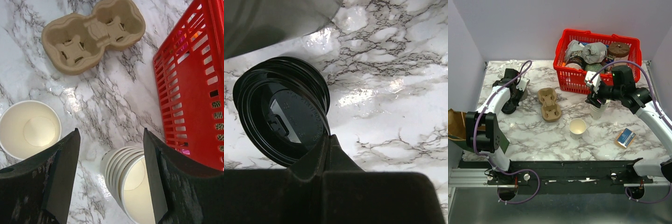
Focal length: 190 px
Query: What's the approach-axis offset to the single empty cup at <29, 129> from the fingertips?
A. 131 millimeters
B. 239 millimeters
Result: A
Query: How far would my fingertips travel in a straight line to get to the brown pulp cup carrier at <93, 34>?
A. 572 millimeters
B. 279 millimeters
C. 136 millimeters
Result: B
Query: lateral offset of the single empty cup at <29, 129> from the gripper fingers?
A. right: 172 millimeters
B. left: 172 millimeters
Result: B
